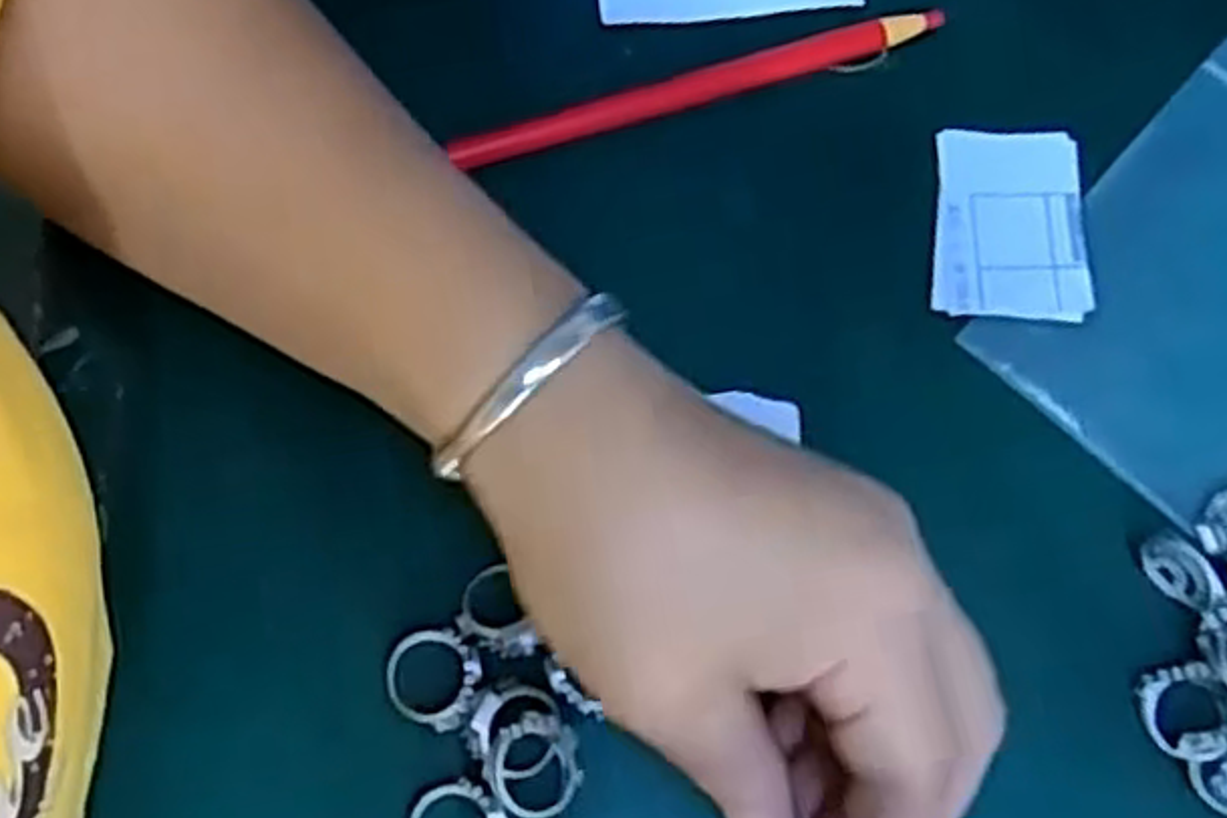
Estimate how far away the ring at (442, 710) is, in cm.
30.0
